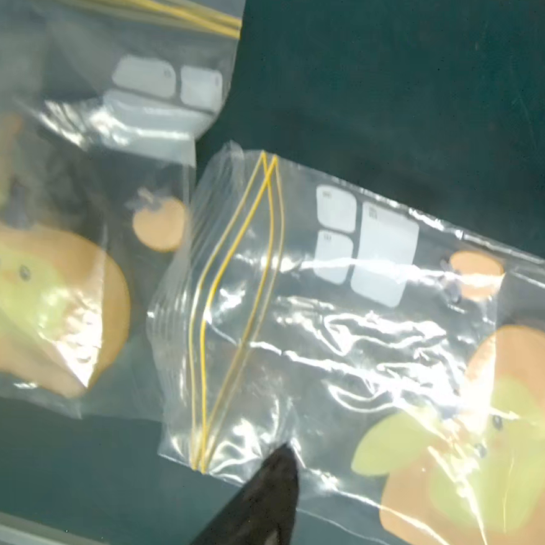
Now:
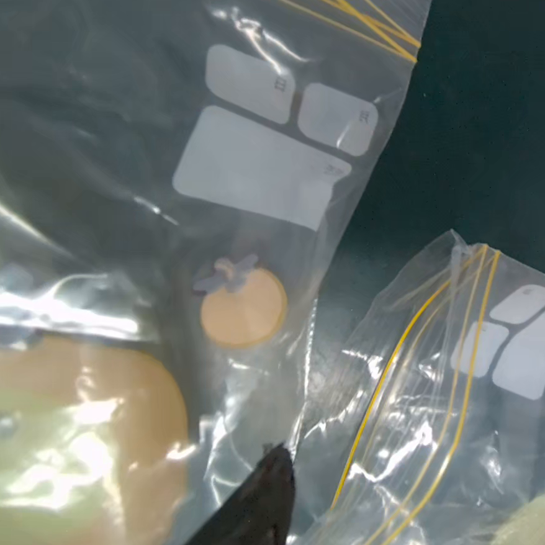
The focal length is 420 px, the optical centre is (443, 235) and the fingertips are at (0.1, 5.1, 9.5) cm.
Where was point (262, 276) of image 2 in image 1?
[173, 202]
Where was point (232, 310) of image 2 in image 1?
[154, 223]
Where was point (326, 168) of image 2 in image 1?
[189, 119]
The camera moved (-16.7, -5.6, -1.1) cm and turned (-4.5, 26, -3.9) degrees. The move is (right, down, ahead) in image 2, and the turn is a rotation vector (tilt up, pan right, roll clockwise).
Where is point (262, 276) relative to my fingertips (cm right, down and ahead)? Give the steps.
Match in image 1: (173, 202)
Lens distortion: small
Corrected for the turn = (173, 202) rotated by (4.5, -26, 3.9) degrees = (-251, 97)
Disparity in x = -251 - 262 = -513 px
Pixels from centre = -251 - 443 = -694 px
Depth = (focal length * move right - pixels from centre * move ahead) / disparity = (420 * (-16.7) - (-694) * (-1.1)) / (-513) = (-7014 - 763.4) / (-513) = -7777.4 / (-513) = 15.2 cm
Right of the camera = (x - centre x) * depth / focal length = (262 - 443) * 15.2 / 420 = -6.6 cm
Down from the camera = (y - centre y) * depth / focal length = (276 - 235) * 15.2 / 420 = 1.5 cm
From the fingertips = (right, down, depth) - fingertips = (-6.6, 1.5, 15.2) - (0.1, 5.1, 9.5) = (-6.7, -3.6, 5.7) cm
If I closed now, would that point be between the fingertips? no
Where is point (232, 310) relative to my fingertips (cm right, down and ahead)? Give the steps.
Match in image 1: (154, 223)
Lens distortion: small
Corrected for the turn = (154, 223) rotated by (4.5, -26, 3.9) degrees = (-303, 127)
Disparity in x = -303 - 232 = -535 px
Pixels from centre = -303 - 443 = -746 px
Depth = (focal length * move right - pixels from centre * move ahead) / disparity = (420 * (-16.7) - (-746) * (-1.1)) / (-535) = (-7014 - 820.6) / (-535) = -7834.6 / (-535) = 14.6 cm
Right of the camera ≈ -7.4 cm
Down from the camera ≈ 2.4 cm
From the fingertips = (right, down, depth) - fingertips = (-7.4, 2.4, 14.6) - (0.1, 5.1, 9.5) = (-7.5, -2.7, 5.1) cm
If I closed now, would that point be between the fingertips? no
